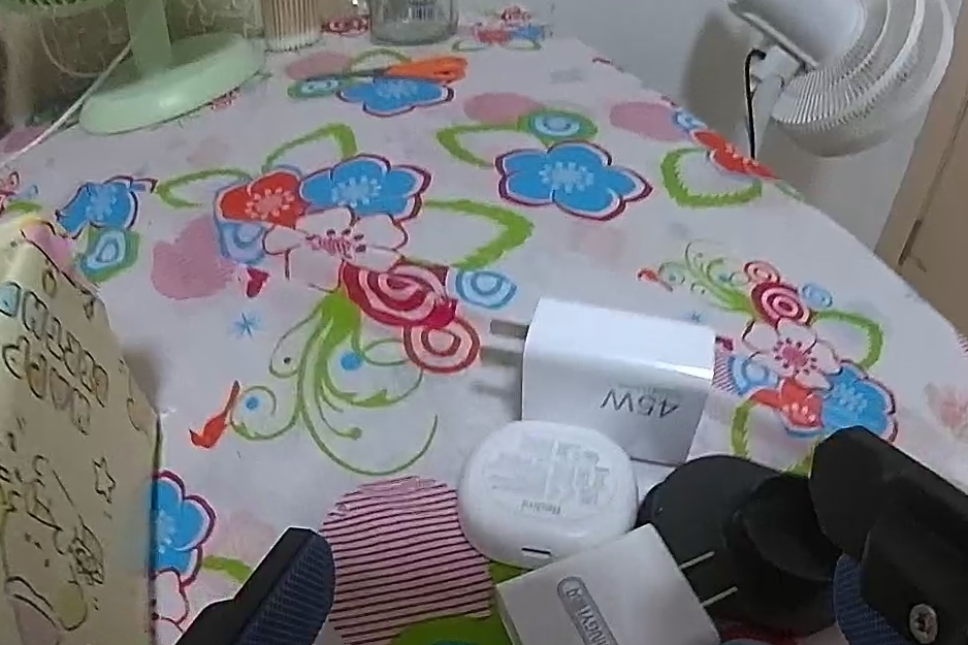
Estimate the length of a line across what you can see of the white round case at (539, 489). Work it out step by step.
True size ≈ 5.3 cm
Opposite edges: (459, 520), (627, 456)
Size in pixels = sqrt((627 - 459)^2 + (520 - 456)^2) = 180 px
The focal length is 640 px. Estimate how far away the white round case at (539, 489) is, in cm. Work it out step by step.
Depth = focal length * true size / size in pixels = 640 * 5.3 / 180 = 18.8 cm
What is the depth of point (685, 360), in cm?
18.3
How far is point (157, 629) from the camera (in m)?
0.149
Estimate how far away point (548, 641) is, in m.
0.142
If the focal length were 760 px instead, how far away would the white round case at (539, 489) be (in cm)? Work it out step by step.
Depth = focal length * true size / size in pixels = 760 * 5.3 / 180 = 22.4 cm
